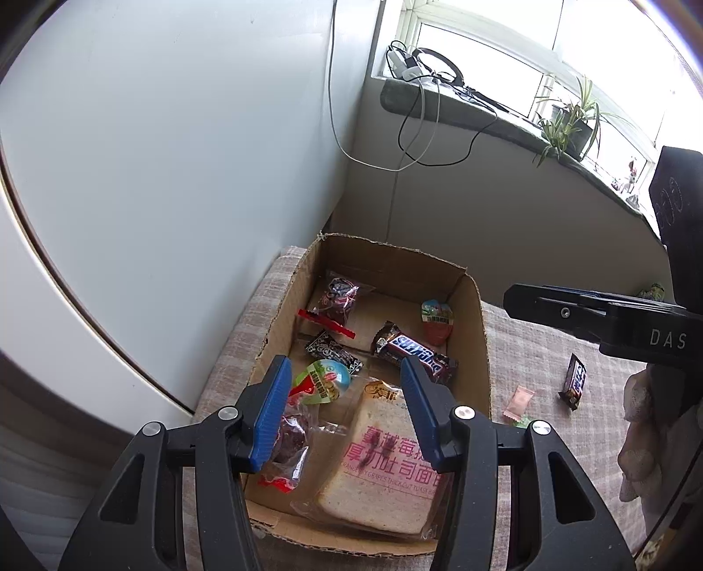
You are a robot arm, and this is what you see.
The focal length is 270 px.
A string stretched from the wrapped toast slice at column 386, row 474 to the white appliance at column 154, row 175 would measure 23.0 cm.
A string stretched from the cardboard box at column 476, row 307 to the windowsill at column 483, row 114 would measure 47.6 cm.
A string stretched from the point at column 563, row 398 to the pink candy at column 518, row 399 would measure 8.3 cm.
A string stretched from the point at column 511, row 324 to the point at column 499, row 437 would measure 30.0 cm.
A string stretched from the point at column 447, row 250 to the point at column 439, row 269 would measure 47.5 cm.
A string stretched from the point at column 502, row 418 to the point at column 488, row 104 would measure 114.7 cm.
